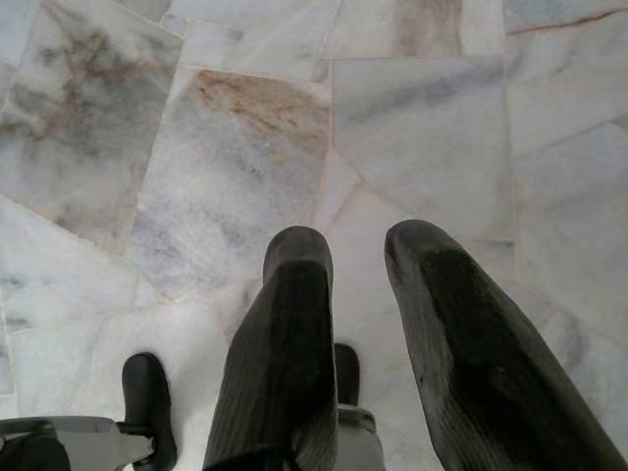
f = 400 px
Is the point at (x=46, y=312) more than 30 cm from where the picture was taken? Yes.
distance from camera to the point at (x=411, y=167)? 70.0 cm from the camera.
What distance separates the point at (x=276, y=122) from the camera? Roughly 72.0 cm.
Can you tell me whether the point at (x=583, y=362) or the point at (x=53, y=78) is closer to the camera? The point at (x=583, y=362) is in front.
how far is it the point at (x=319, y=127) to the point at (x=411, y=167) That's roughly 17.9 cm.
What's the range from the camera to the point at (x=221, y=112)? Depth: 72.6 cm.
Tell me how far into the scene the point at (x=319, y=127) sits, measured from the camera. 71.5 cm from the camera.
If you stretched a string from the point at (x=221, y=112) straight to the point at (x=276, y=122), how long would it be? Around 10.3 cm, point to point.
